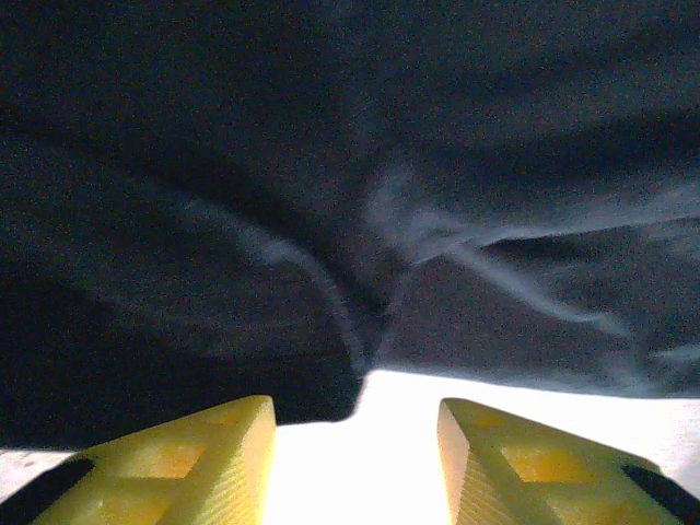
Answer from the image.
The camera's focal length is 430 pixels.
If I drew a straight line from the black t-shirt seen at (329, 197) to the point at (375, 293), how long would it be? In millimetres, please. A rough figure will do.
43 mm
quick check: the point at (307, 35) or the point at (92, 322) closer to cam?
the point at (307, 35)
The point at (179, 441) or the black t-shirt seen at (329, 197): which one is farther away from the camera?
the black t-shirt seen at (329, 197)
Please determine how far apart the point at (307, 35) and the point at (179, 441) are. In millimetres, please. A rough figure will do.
99 mm
